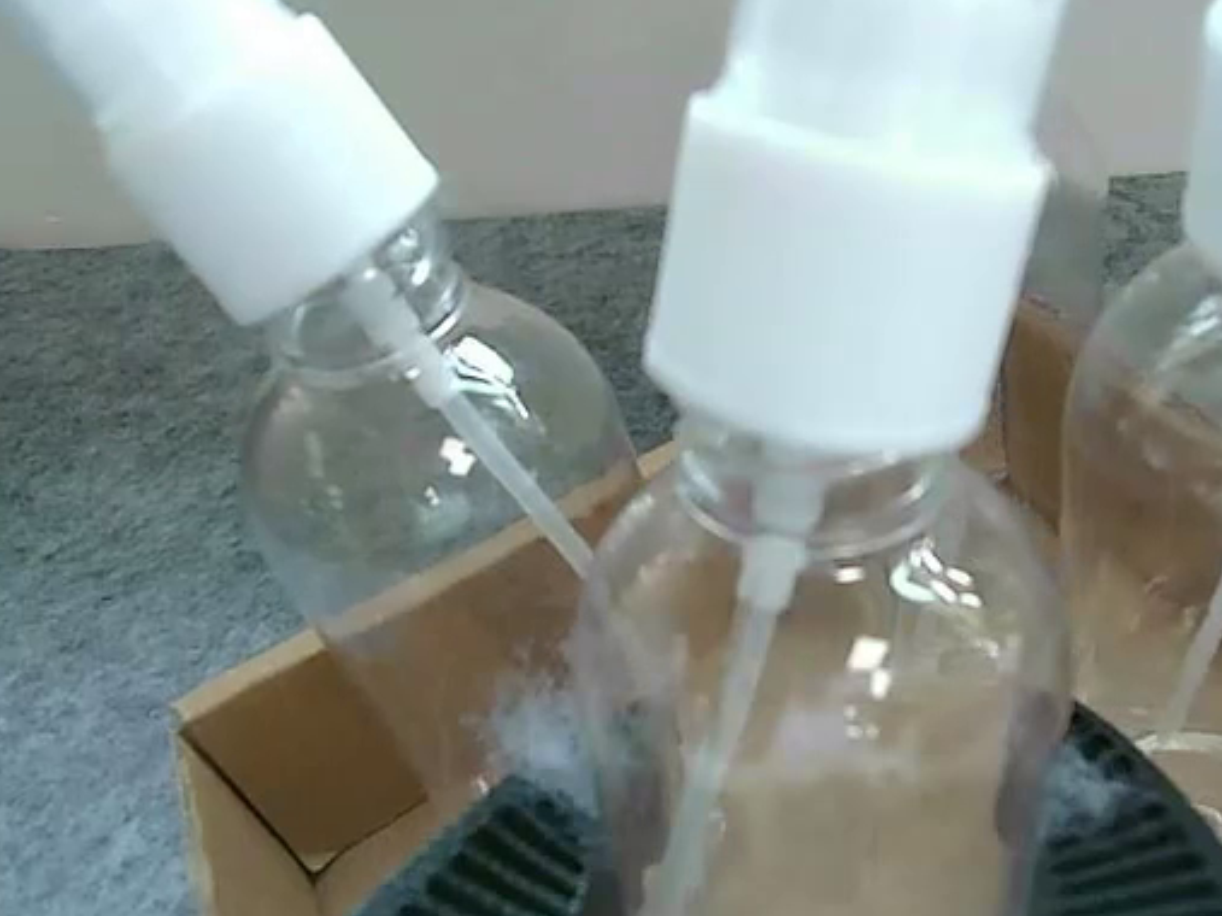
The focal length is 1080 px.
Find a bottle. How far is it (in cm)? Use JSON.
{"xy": [820, 630], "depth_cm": 7.8}
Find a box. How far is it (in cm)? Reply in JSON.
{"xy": [307, 811], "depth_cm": 17.2}
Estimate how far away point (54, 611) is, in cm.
24.1
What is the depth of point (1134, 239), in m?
0.263
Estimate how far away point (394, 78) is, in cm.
30.8
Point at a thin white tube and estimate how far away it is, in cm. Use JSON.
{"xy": [386, 316], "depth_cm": 9.9}
